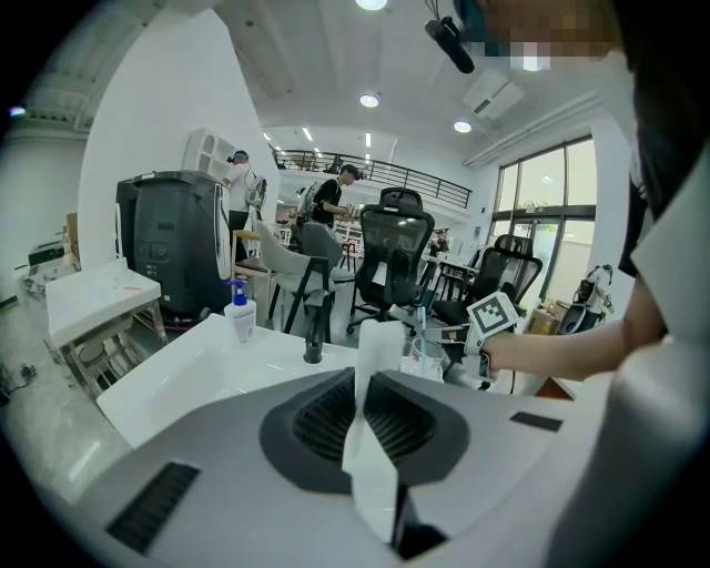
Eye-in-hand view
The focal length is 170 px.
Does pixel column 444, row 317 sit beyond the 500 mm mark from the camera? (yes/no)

yes

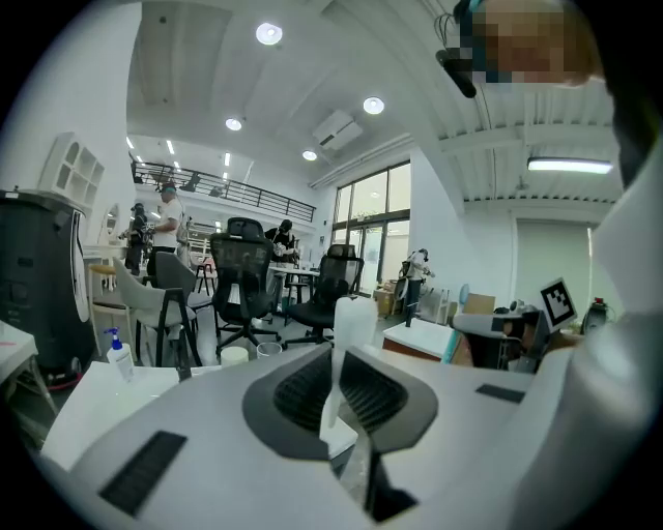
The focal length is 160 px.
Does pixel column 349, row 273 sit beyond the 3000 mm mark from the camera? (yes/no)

no

